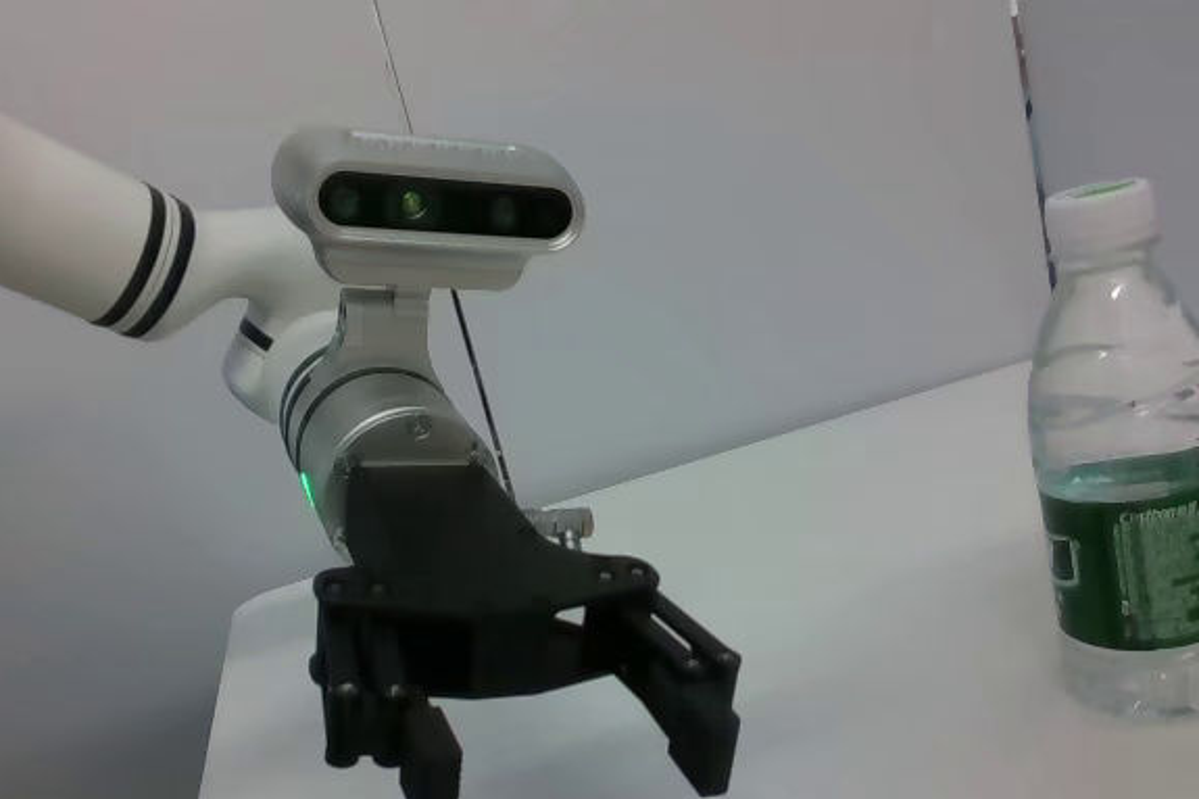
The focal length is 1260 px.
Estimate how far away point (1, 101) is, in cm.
72.2
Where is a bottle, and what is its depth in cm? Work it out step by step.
Pixel: (1112, 386)
Edge pixels: (1113, 184), (1113, 712)
Size in the image = 712 - 184 = 528 px
Physical size ≈ 18.1 cm
Distance from the camera = focal length * physical size / size in the image = 1260 * 18.1 / 528 = 43.2 cm
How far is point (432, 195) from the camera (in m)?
0.38
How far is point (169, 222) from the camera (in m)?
0.47
